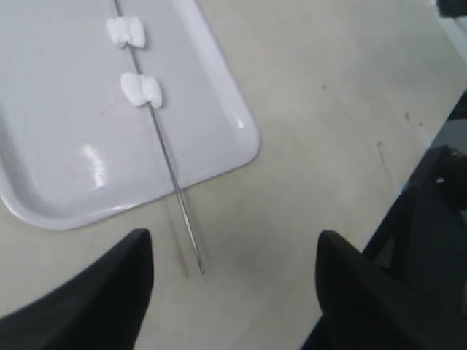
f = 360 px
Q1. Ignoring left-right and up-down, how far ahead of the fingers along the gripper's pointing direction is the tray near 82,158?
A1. 4.4 inches.

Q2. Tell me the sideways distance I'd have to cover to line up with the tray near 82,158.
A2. Left by 3.8 inches.

